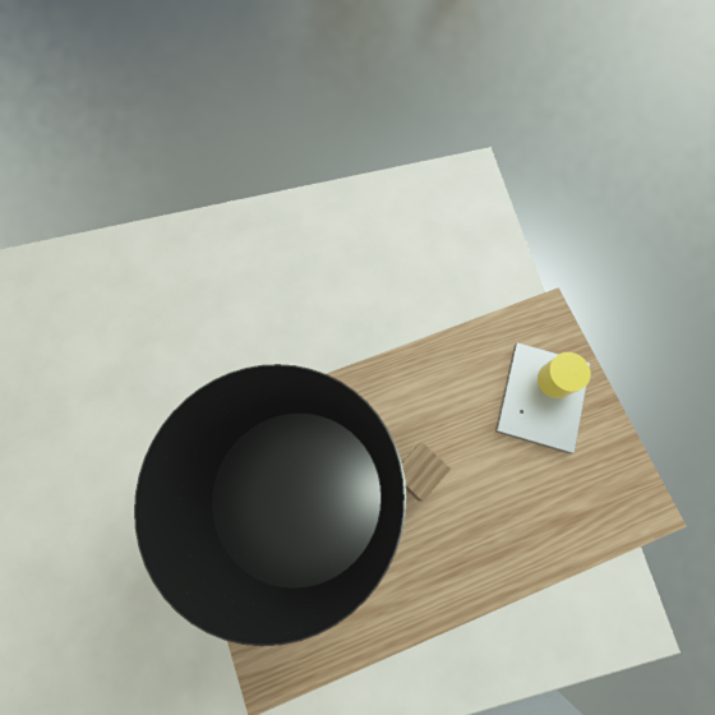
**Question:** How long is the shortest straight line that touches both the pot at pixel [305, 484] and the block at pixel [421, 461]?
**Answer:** 0.4 in

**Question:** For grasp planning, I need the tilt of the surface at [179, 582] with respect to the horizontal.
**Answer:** 89°

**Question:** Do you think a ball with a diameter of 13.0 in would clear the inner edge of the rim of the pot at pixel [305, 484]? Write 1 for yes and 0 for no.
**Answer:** 0

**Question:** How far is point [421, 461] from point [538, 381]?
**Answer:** 7.6 in

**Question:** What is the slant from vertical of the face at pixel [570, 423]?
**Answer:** 90°

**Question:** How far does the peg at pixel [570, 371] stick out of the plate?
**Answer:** 1.8 in

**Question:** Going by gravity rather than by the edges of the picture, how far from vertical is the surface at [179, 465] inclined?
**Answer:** 2°

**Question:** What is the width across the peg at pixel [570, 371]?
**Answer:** 1.9 in

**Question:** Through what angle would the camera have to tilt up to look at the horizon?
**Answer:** 74°

